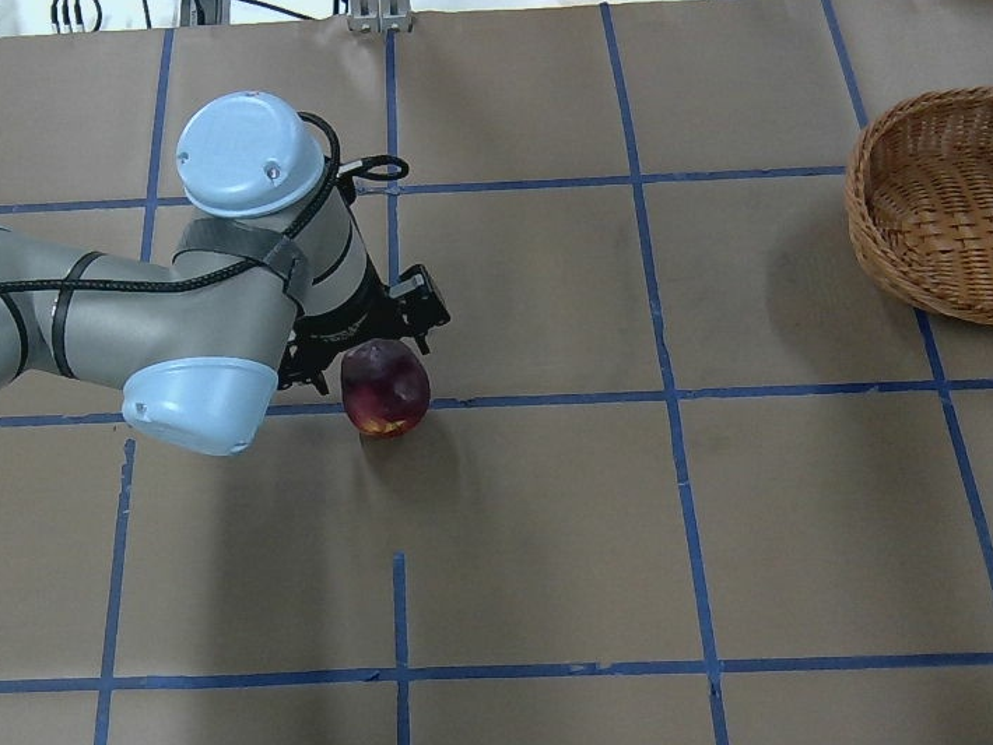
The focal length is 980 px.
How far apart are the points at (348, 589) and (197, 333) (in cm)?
36.1
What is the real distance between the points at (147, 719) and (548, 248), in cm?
56.1
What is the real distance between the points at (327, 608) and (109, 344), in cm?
35.6
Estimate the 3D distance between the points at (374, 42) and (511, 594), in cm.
61.4
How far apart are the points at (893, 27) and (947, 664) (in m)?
0.674
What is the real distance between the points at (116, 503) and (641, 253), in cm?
54.2
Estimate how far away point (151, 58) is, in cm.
108.1
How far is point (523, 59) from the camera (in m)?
1.043
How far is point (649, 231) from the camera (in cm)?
94.8
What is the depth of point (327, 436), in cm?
87.3
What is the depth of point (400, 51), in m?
1.046
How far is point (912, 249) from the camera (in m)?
0.900
